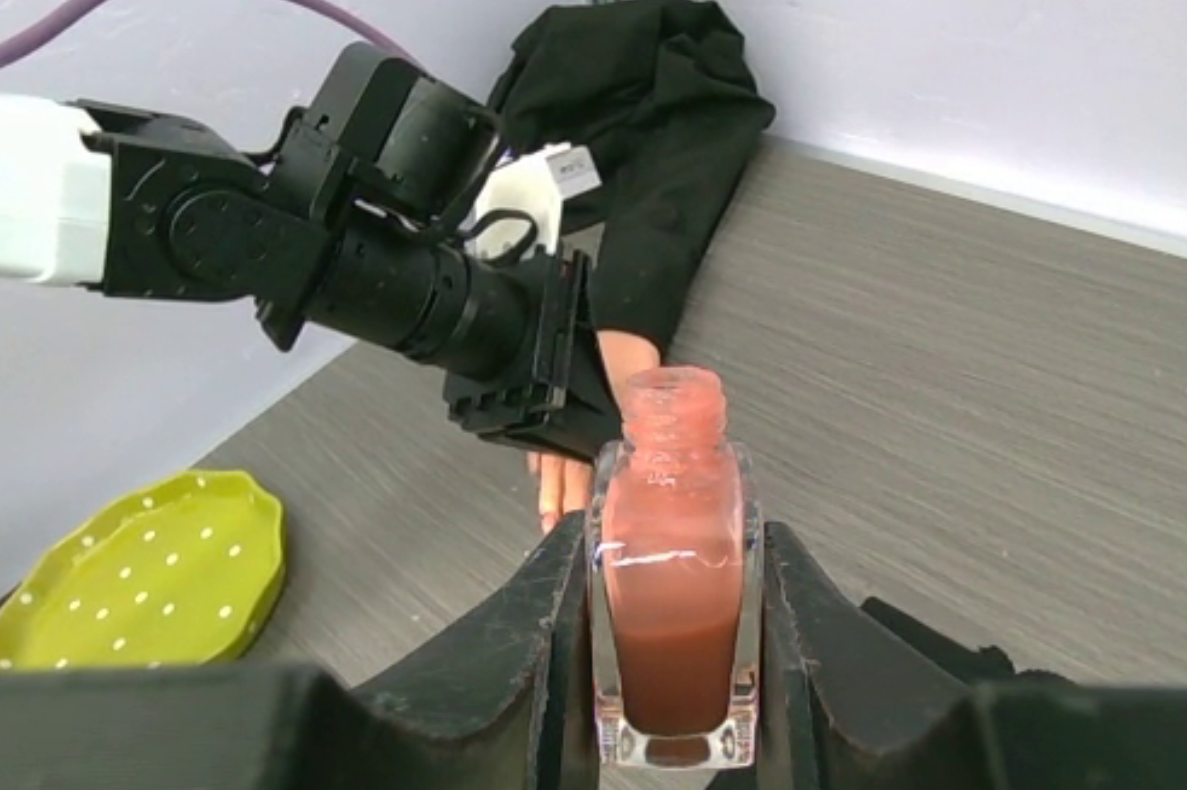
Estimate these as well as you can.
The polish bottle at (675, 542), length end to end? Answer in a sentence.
The longest visible dimension of the polish bottle at (675, 542) is 4.8 centimetres.
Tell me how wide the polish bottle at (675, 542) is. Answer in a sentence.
A grasp on the polish bottle at (675, 542) requires a jaw opening of about 1.9 centimetres.
